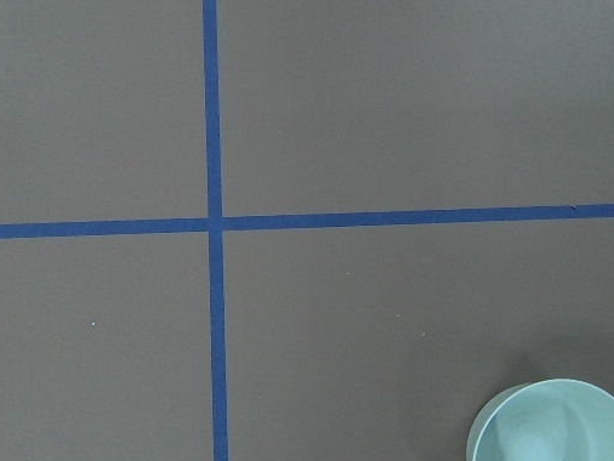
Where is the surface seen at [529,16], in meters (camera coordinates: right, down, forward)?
(0.174, -0.168, 0.439)

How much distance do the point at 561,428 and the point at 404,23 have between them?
32.6cm

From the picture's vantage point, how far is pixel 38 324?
0.402 meters

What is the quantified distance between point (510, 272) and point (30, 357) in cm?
35.4

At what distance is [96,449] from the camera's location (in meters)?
0.397

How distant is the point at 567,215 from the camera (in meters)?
0.428

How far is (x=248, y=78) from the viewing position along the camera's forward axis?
425mm

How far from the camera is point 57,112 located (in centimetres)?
41.6

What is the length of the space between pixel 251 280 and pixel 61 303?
0.446 feet

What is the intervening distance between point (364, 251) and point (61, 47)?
10.63 inches

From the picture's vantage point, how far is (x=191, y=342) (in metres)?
0.406

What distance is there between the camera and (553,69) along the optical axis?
437mm

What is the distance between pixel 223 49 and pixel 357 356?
0.249 m

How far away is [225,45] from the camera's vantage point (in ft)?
1.398

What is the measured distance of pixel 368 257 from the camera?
16.44 inches

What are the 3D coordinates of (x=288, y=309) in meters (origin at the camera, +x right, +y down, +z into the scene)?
(-0.014, 0.058, 0.412)

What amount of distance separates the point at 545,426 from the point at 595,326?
0.084 metres

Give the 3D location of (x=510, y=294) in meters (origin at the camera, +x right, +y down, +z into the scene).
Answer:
(0.153, 0.048, 0.420)
